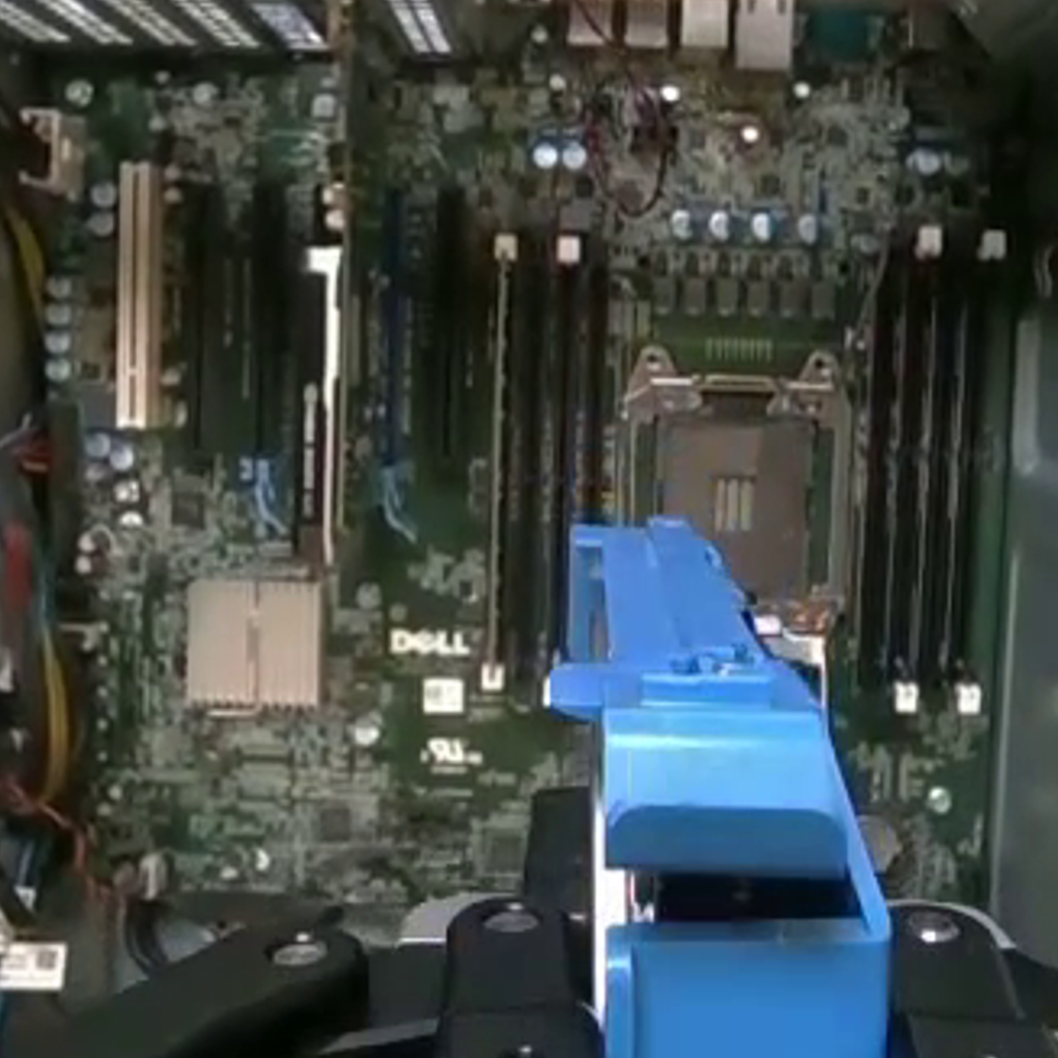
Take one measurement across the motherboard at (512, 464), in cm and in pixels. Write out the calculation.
True size ~ 31.1 cm
Edge pixels: (65, 472), (997, 456)
Apparent size = sqrt((997 - 65)**2 + (472 - 456)**2) = 932 px
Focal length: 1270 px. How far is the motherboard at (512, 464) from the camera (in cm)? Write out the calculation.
Depth = focal length * true size / apparent size = 1270 * 31.1 / 932 = 42.4 cm
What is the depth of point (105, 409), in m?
0.421
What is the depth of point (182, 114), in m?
0.419
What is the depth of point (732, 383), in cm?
41.4
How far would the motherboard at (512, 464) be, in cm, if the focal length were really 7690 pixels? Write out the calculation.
Depth = focal length * true size / apparent size = 7690 * 31.1 / 932 = 256.6 cm
